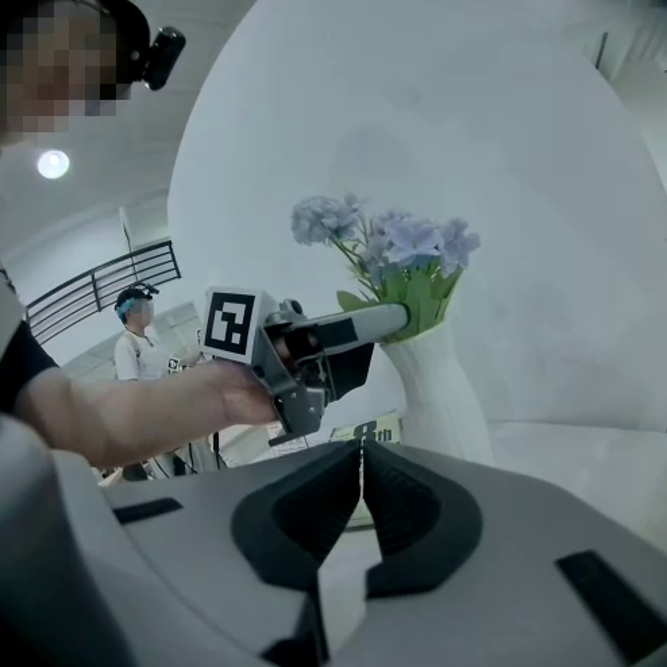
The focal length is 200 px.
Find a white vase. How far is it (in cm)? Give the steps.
Position in the image: (443, 421)
Endpoints: (406, 411), (473, 392)
Size in the image = sqrt((473 - 406)**2 + (411 - 392)**2) = 70 px
Actual size ~ 7.7 cm
Depth = focal length * actual size / size in the image = 200 * 7.7 / 70 = 22.0 cm
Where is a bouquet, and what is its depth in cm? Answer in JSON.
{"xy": [413, 243], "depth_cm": 15.6}
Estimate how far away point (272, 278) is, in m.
0.635
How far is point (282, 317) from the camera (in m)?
0.182
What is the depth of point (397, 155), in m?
0.244
